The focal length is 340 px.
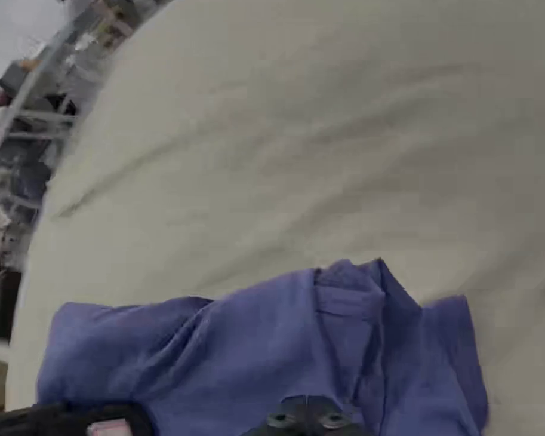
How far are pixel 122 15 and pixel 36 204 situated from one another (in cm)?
348.5

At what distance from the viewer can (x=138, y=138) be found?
59.8cm

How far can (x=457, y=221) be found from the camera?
0.703 ft

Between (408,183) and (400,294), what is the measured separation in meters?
0.090

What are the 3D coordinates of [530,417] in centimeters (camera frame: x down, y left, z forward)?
(11.3, -14.7, 13.3)

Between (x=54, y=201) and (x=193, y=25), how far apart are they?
59.6cm

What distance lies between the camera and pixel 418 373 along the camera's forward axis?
18.0cm

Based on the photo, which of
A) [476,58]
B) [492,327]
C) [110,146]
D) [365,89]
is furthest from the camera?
[110,146]

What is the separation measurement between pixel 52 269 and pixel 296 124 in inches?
24.85

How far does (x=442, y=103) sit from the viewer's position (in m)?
0.259

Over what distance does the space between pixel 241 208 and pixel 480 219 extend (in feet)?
0.744

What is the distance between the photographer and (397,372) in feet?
0.610

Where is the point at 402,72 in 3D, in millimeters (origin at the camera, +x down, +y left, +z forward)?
(-146, -124, 299)

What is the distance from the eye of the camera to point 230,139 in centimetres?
41.3

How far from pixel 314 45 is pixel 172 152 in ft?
0.822

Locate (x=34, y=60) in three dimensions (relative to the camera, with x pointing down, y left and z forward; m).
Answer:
(-1.301, 1.921, 2.138)

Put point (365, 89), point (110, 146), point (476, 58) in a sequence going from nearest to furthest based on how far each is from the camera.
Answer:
point (476, 58)
point (365, 89)
point (110, 146)

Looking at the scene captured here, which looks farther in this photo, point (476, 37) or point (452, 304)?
point (476, 37)

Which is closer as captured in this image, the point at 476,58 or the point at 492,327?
the point at 492,327

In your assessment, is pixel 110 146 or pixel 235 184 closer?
pixel 235 184

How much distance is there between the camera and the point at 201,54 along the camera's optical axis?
1.994 feet

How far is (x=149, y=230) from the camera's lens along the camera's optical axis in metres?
0.439

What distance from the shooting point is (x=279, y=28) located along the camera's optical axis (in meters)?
0.477
